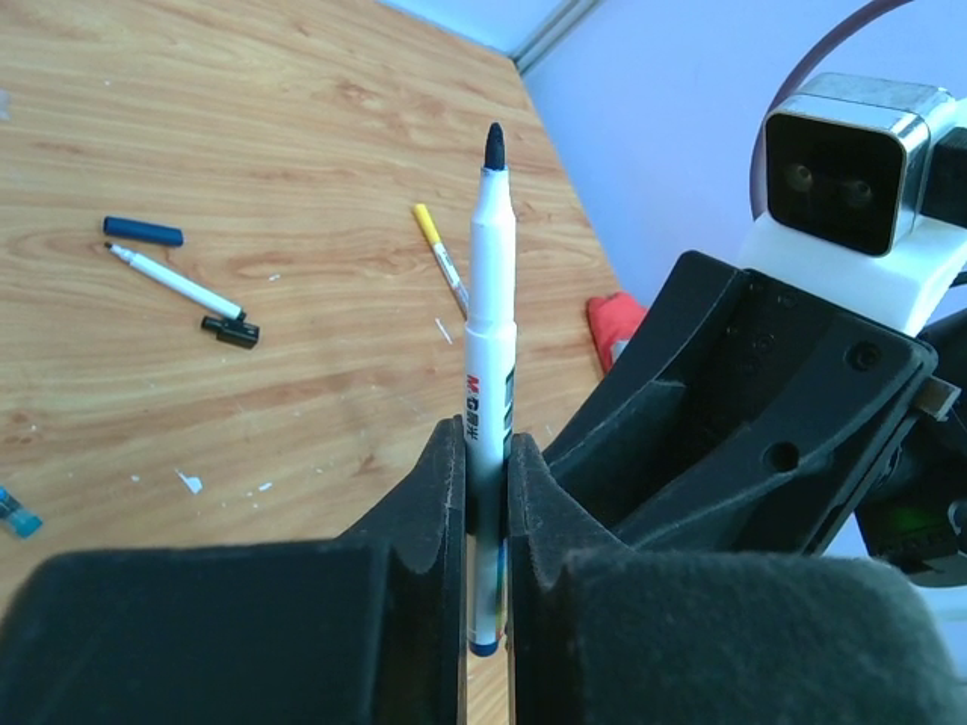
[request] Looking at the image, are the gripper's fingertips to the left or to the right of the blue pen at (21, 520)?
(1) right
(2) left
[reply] 1
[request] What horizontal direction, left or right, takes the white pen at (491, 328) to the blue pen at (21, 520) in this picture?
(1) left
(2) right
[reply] 1
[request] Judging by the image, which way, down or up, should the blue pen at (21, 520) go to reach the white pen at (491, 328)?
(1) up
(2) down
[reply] 1
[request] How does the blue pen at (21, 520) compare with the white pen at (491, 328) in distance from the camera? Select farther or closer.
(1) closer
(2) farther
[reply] 2
